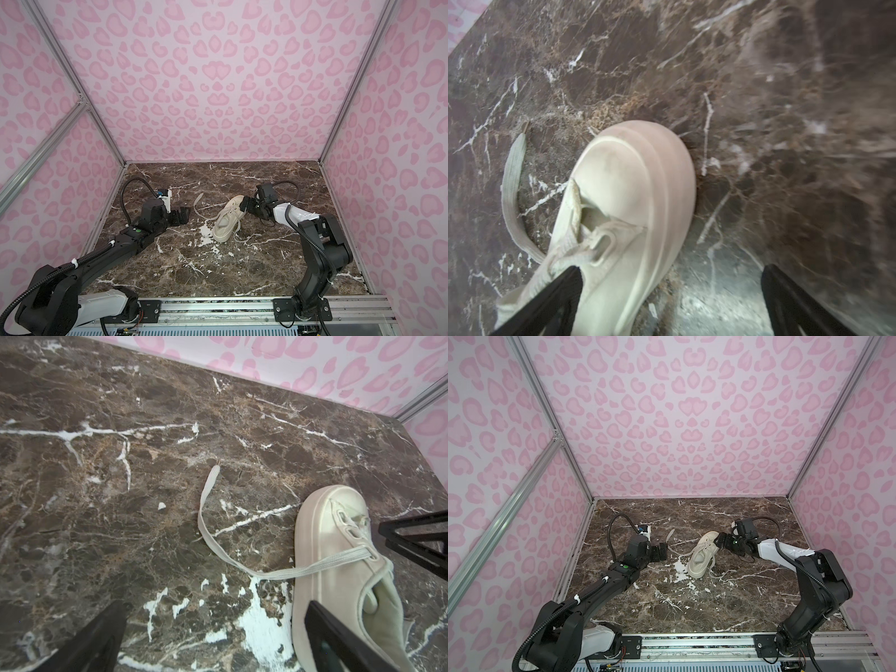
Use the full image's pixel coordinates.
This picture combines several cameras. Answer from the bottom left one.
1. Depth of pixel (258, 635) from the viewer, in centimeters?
about 21.6 cm
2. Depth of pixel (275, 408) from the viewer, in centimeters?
about 41.3 cm
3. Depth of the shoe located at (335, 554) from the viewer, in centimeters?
about 22.1 cm
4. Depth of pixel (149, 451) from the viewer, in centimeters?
about 25.9 cm
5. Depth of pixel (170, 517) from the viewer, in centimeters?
about 23.2 cm
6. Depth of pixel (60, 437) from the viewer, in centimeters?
about 22.1 cm
